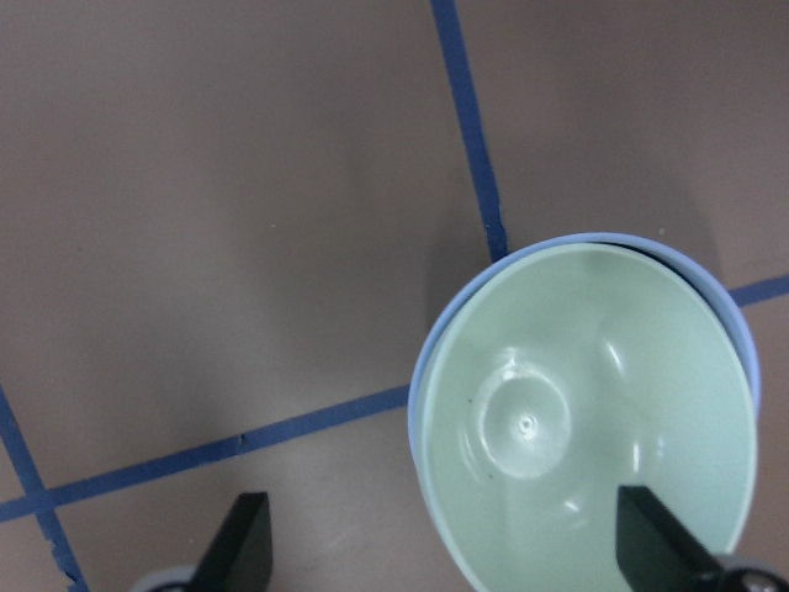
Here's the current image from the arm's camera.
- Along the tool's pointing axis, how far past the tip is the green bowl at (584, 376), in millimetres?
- 106 mm
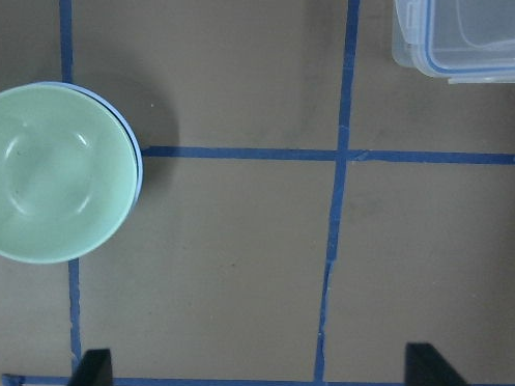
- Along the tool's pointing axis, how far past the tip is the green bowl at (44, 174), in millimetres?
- 270 mm
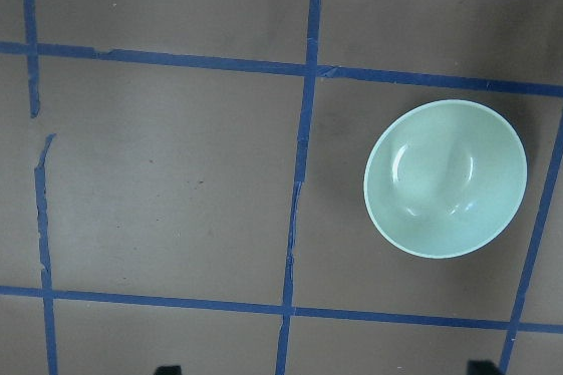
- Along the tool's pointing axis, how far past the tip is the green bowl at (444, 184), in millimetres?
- 289 mm
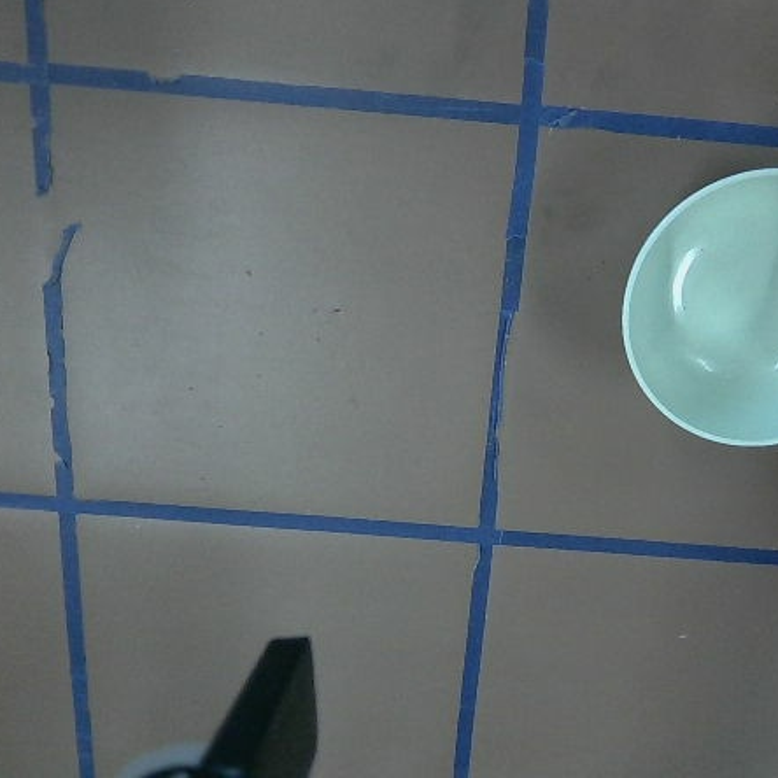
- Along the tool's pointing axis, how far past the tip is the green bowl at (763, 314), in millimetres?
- 287 mm
